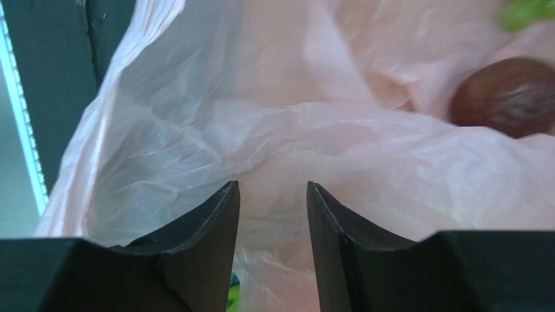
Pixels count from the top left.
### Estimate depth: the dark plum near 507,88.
15.8 cm

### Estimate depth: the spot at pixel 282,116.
17.8 cm

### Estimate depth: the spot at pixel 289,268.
19.2 cm

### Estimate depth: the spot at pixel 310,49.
17.8 cm

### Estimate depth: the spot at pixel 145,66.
17.2 cm

